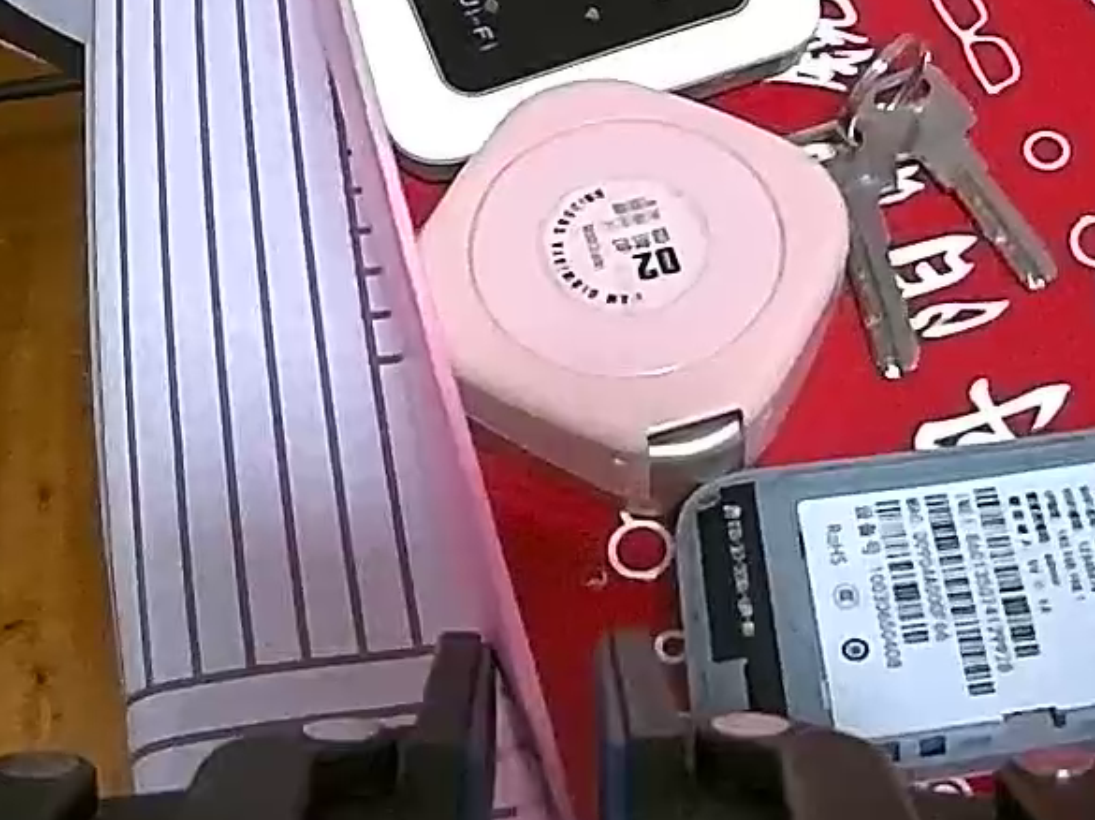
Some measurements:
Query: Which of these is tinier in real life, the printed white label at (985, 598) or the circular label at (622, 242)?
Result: The circular label.
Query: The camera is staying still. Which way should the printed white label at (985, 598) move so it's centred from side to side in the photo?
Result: Left.
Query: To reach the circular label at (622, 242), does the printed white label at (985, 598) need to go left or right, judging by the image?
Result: Left.
